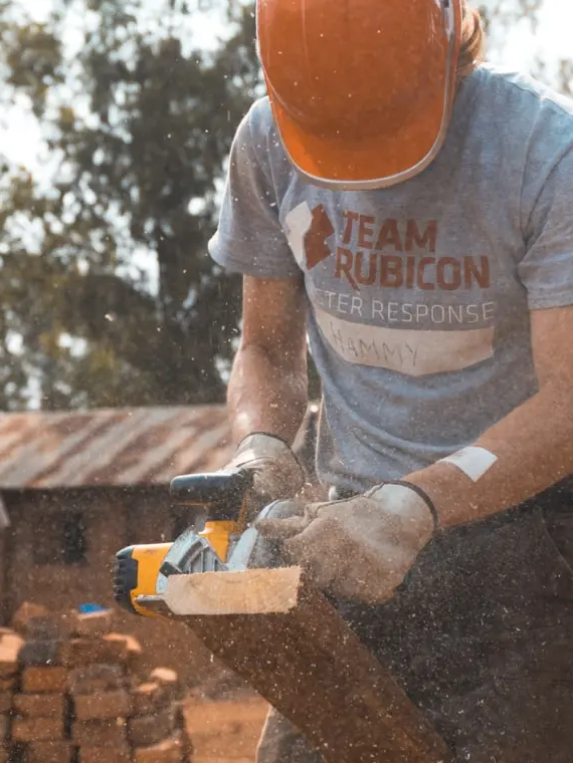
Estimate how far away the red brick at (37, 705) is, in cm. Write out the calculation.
Edge pixels: (13, 705), (67, 705)
Real size ~ 22.2 cm
Size in the image = 67 - 13 = 54 px
Focal length ~ 1550 px
Depth = focal length * real size / size in the image = 1550 * 22.2 / 54 = 637.2 cm
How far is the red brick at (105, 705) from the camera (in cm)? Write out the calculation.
Edge pixels: (73, 708), (132, 702)
Real size ~ 24.1 cm
Size in the image = sqrt((132 - 73)**2 + (708 - 702)**2) = 59 px
Depth = focal length * real size / size in the image = 1550 * 24.1 / 59 = 633.1 cm
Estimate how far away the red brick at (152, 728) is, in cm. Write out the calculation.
Edge pixels: (128, 736), (182, 719)
Real size ~ 23.8 cm
Size in the image = sqrt((182 - 128)**2 + (736 - 719)**2) = 57 px
Depth = focal length * real size / size in the image = 1550 * 23.8 / 57 = 647.2 cm
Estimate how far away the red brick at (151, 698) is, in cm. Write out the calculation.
Edge pixels: (132, 698), (170, 698)
Real size ~ 15.8 cm
Size in the image = 170 - 132 = 38 px
Depth = focal length * real size / size in the image = 1550 * 15.8 / 38 = 644.5 cm
